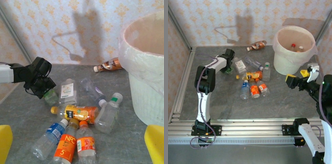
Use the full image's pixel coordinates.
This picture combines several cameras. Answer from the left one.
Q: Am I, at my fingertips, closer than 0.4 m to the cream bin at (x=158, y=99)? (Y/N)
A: Y
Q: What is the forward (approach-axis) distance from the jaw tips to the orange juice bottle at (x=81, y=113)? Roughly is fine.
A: That'd be 33 cm.
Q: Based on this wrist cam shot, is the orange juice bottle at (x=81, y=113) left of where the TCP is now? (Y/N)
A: N
